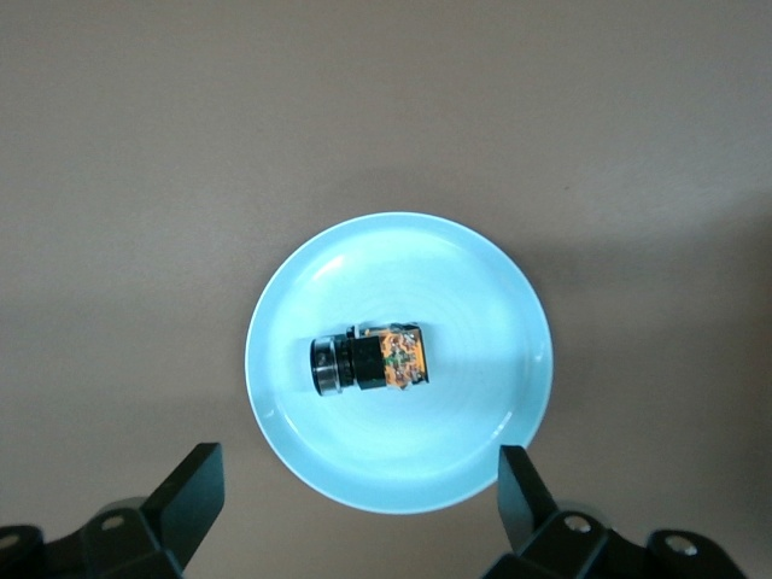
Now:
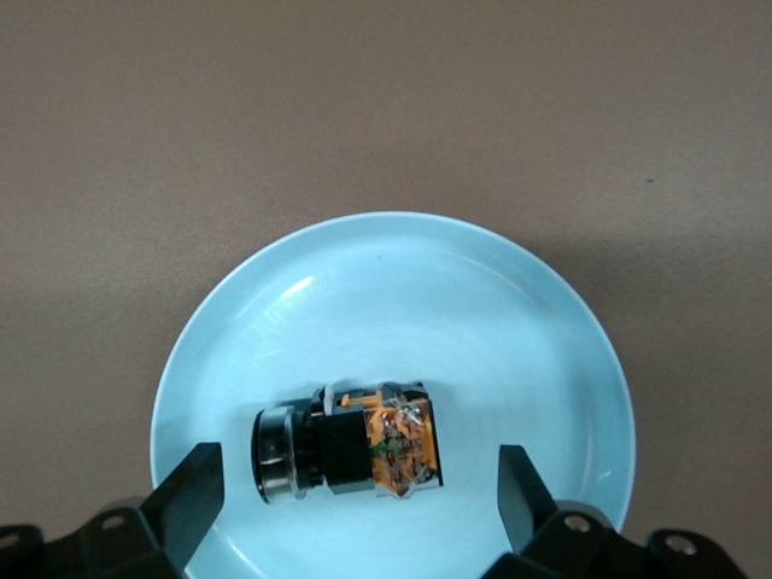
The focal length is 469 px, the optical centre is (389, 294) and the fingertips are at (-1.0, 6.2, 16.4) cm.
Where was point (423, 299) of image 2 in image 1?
[418, 269]
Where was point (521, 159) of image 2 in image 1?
[482, 176]
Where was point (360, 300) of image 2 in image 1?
[375, 269]
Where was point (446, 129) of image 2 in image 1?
[432, 156]
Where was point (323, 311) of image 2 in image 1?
[352, 277]
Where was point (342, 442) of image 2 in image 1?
[366, 356]
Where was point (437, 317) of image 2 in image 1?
[426, 280]
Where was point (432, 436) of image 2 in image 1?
[421, 352]
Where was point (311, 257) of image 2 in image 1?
[343, 242]
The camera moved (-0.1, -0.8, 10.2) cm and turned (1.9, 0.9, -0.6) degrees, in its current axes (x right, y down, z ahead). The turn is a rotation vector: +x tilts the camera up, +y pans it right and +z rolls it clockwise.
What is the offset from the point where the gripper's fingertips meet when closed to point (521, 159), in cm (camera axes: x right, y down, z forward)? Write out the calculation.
Same point in image 1: (482, 176)
Lens distortion: small
With the camera's turn undone = (482, 176) rotated by (-1.9, -0.9, 0.6) degrees = (475, 194)
Shift in x = 475 - 521 = -46 px
Pixels from centre = 475 - 389 = 86 px
Depth = (focal length * move right - pixels from centre * move ahead) / shift = (469 * (-0.1) - 86 * 10.2) / (-46) = (-46.9 - 877.2) / (-46) = -924.1 / (-46) = 20.1 cm
Right of the camera = (x - centre x) * depth / focal length = (521 - 389) * 20.1 / 469 = 5.7 cm
Down from the camera = (y - centre y) * depth / focal length = (159 - 294) * 20.1 / 469 = -5.8 cm
From the fingertips = (right, down, depth) - fingertips = (5.7, -5.8, 20.1) - (-1.0, 6.2, 16.4) = (6.7, -12.0, 3.7) cm
Between the fingers? no
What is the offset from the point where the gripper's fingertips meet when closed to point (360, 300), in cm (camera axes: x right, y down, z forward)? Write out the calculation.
Same point in image 1: (375, 269)
Lens distortion: small, but the parallax is too slight for a reliable depth
Estimated depth ~ 18.6 cm
Right of the camera = (x - centre x) * depth / focal length = (360 - 389) * 18.6 / 469 = -1.2 cm
Down from the camera = (y - centre y) * depth / focal length = (300 - 294) * 18.6 / 469 = 0.2 cm
From the fingertips = (right, down, depth) - fingertips = (-1.2, 0.2, 18.6) - (-1.0, 6.2, 16.4) = (-0.2, -6.0, 2.2) cm
Between the fingers? no
